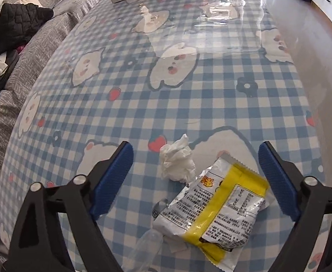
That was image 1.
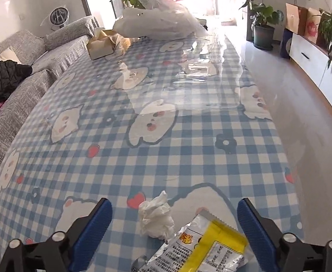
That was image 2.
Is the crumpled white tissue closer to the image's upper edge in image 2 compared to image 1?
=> No.
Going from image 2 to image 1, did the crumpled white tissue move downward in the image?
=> No.
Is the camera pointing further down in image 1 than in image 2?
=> Yes.
